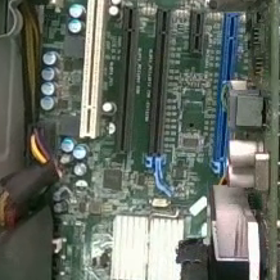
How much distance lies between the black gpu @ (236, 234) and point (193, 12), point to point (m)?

Straight line: 0.204 m.

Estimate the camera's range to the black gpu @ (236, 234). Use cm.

It's about 12.9 cm away.

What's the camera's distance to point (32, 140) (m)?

Somewhere near 0.298 m.

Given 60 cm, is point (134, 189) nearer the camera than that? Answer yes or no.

yes

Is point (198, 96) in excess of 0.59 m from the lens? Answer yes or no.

no

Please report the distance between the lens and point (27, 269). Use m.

Its depth is about 0.272 m.

